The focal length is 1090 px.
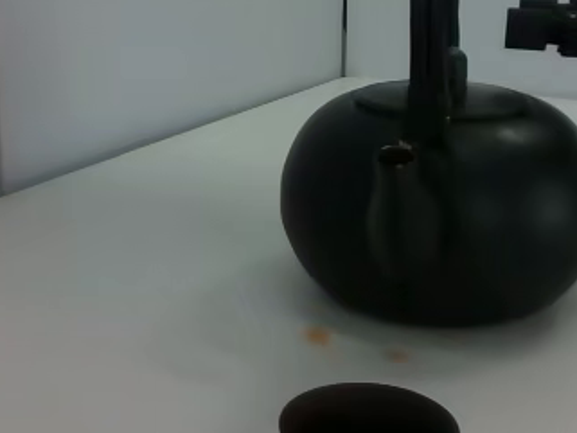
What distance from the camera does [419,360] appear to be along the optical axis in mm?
433

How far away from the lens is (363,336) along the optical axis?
0.45 m

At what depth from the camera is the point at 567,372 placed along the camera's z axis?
1.395ft

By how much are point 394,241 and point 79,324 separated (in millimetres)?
142

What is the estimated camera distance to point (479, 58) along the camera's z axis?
90.5cm

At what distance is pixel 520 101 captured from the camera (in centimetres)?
46.0

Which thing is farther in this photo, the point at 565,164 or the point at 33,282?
the point at 33,282

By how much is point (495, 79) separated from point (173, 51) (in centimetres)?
29.5

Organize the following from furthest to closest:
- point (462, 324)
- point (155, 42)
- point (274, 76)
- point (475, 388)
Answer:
point (274, 76) > point (155, 42) > point (462, 324) > point (475, 388)

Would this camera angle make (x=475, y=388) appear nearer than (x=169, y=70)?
Yes

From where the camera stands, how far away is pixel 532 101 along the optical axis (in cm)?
46.5

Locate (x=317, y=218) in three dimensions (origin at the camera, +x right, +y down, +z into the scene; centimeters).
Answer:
(1.2, 0.1, 45.1)

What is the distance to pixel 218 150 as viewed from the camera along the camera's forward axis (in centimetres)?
73.0

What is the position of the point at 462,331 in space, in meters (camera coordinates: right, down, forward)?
(0.071, 0.047, 0.459)

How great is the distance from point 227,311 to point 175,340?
3.6cm

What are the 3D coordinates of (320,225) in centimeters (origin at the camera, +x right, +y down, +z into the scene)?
(1.3, 0.4, 45.1)

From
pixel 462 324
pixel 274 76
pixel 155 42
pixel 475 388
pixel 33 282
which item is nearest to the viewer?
pixel 475 388

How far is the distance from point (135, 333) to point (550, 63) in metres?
0.53

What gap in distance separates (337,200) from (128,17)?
0.31m

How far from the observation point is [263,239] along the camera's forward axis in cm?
56.3

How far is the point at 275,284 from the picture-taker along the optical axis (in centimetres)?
50.4

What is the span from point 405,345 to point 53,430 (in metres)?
0.15

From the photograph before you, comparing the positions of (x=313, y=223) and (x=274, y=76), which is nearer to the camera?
(x=313, y=223)
